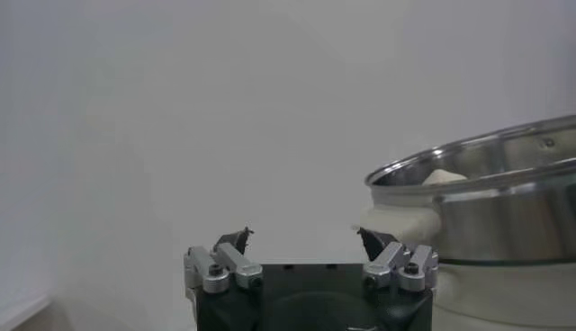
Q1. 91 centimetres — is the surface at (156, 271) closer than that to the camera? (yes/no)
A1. Yes

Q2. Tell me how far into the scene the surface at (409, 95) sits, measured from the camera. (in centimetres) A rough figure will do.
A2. The camera is 68 centimetres from the surface at (409, 95).

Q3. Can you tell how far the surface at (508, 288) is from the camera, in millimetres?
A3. Roughly 230 millimetres.

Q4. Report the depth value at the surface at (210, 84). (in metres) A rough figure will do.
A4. The surface at (210, 84) sits about 0.61 metres away.

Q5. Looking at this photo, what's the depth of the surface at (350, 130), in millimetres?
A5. Its depth is about 661 millimetres.

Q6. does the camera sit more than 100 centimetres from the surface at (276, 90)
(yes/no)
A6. No

